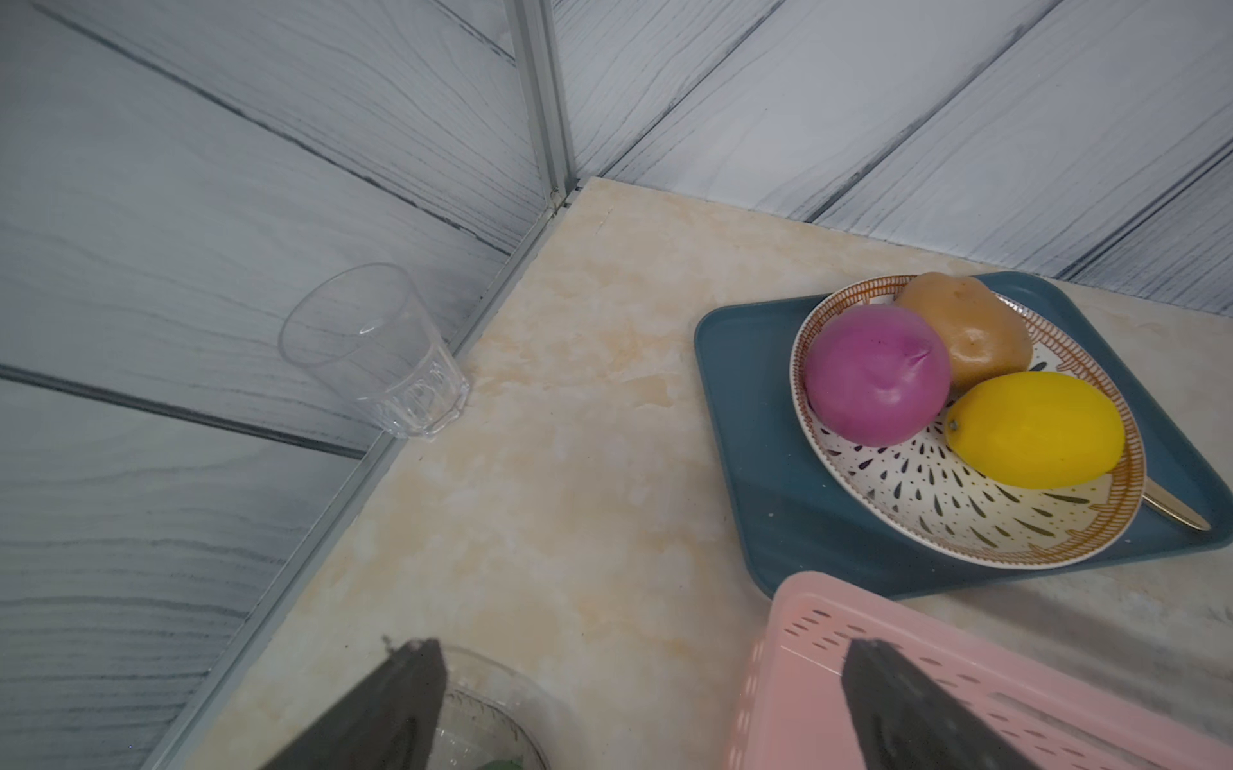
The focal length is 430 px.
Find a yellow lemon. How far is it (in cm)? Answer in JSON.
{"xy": [1038, 428], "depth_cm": 23.5}
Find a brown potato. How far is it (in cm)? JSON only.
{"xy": [968, 325], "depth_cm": 26.8}
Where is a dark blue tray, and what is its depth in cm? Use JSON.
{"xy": [746, 399], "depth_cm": 31.8}
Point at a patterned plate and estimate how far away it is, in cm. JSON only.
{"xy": [935, 498], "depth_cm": 26.9}
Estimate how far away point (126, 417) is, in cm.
23.0
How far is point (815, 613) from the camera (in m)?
0.190
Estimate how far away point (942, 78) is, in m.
0.324
